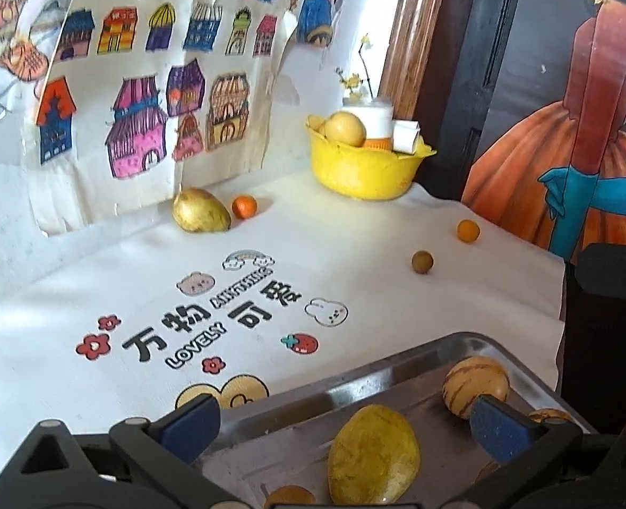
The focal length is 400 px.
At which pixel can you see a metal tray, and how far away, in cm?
[395, 359], 30.3 cm

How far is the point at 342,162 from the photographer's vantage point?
56.8 centimetres

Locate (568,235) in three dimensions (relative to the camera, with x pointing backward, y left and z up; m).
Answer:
(-0.768, -0.580, 0.059)

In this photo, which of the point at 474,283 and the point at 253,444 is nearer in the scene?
the point at 253,444

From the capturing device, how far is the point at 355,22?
630mm

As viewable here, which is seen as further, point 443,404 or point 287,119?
point 287,119

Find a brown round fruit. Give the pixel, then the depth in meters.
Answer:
(422, 262), 0.453 meters

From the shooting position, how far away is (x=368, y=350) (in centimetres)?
33.4

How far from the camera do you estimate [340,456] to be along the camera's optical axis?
19.4 cm

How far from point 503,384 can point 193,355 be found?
0.24 metres

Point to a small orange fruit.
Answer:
(289, 497)

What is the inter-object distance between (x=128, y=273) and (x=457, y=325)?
34.2 centimetres

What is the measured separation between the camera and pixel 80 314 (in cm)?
31.1

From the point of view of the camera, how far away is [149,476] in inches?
2.66

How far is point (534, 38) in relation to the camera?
656 mm

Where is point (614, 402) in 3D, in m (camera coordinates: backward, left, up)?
(-0.800, -0.837, -0.388)

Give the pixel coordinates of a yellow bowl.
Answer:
(368,168)

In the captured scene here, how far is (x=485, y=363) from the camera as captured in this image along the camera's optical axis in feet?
0.86

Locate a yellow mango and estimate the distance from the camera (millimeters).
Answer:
[374, 457], 189 millimeters

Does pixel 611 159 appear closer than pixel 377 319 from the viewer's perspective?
No

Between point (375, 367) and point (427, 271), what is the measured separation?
20.1 centimetres

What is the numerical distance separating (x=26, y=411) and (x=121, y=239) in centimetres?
24.2
